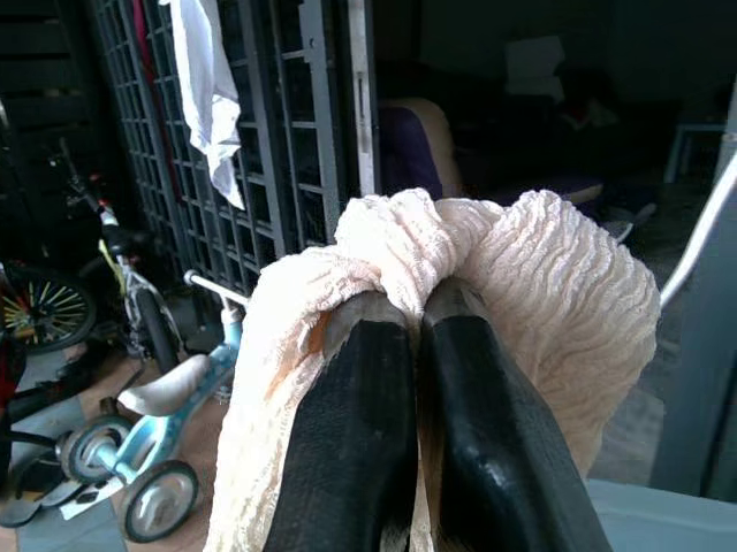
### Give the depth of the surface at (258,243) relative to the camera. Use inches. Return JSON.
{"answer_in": 52.1}

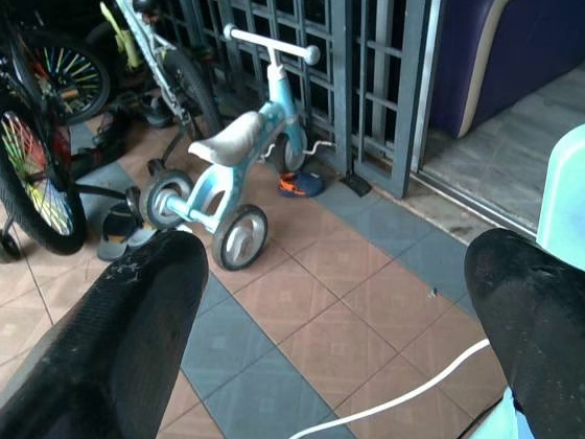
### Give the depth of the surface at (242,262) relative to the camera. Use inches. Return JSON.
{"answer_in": 44.4}

